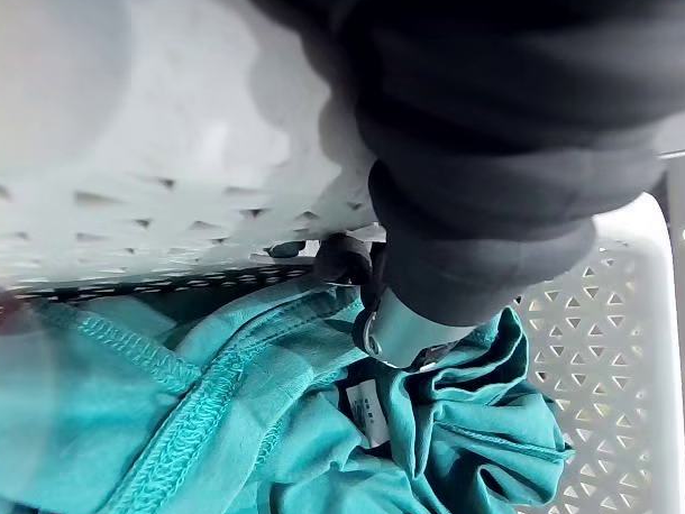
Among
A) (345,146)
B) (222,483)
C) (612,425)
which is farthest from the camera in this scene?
(612,425)

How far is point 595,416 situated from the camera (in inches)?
6.87

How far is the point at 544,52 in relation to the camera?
38 millimetres

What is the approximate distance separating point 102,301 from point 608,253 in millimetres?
235

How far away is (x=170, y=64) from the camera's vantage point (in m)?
0.041

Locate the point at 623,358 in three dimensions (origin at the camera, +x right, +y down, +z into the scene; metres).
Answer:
(0.144, 0.052, 0.167)

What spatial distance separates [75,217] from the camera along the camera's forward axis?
0.203ft

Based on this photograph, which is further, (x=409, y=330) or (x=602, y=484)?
(x=602, y=484)

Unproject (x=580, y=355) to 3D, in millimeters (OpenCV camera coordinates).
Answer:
(130, 54, 180)

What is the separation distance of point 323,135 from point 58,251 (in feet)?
0.208

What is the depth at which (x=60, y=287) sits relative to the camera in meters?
0.109

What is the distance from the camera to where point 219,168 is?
56 mm

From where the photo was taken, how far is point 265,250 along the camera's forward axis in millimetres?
105

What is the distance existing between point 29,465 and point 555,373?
0.746ft

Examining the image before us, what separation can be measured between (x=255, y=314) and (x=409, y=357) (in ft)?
0.211

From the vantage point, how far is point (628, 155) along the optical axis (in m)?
0.048

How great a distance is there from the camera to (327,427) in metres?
0.133

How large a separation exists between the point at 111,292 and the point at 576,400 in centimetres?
23.1

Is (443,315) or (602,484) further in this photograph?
(602,484)

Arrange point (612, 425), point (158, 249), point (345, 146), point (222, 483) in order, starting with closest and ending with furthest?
point (345, 146) < point (158, 249) < point (222, 483) < point (612, 425)

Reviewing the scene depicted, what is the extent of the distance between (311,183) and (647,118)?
0.174ft

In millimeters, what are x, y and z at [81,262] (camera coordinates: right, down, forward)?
(-63, 1, 84)

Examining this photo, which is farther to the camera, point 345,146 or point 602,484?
point 602,484
